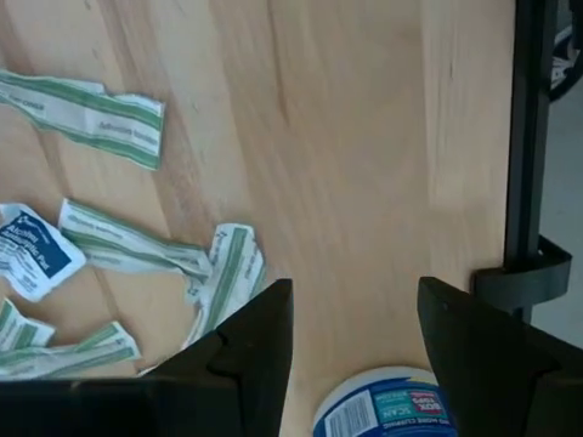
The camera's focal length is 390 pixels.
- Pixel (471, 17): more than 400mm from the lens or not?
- No
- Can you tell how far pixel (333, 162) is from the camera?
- I'd say 198mm.
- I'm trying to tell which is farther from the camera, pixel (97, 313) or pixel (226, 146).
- Pixel (97, 313) is deeper.
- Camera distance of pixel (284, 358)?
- About 89mm from the camera.
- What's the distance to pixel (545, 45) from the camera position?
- Its depth is about 175mm.
